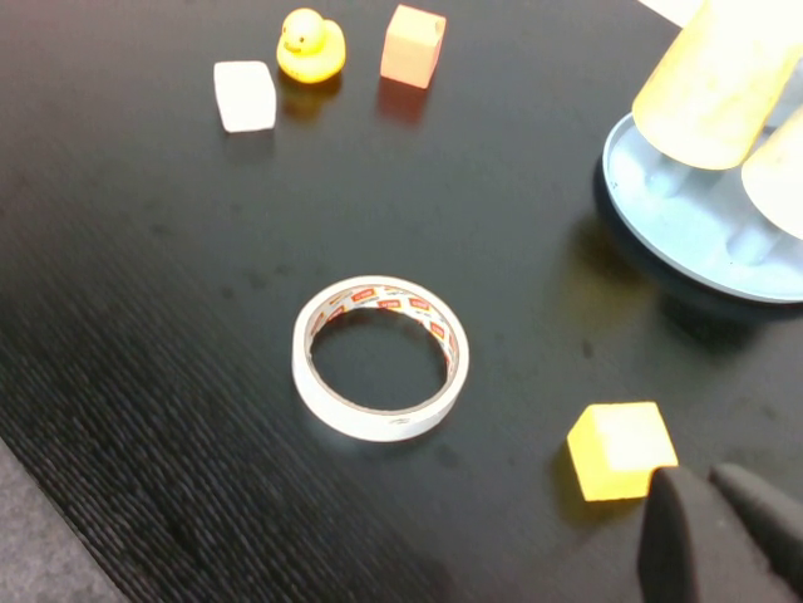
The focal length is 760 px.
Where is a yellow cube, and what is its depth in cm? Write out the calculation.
Position in the image: (620, 450)
Opposite edges: (572, 464), (669, 435)
Size in the image = sqrt((669 - 572)**2 + (464 - 435)**2) = 101 px
True size ~ 4.7 cm
Depth = focal length * true size / size in the image = 760 * 4.7 / 101 = 35.4 cm
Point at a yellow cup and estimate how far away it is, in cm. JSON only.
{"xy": [781, 186], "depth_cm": 40.6}
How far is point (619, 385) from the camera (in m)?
0.403
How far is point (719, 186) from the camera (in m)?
0.499
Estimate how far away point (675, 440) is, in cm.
38.9
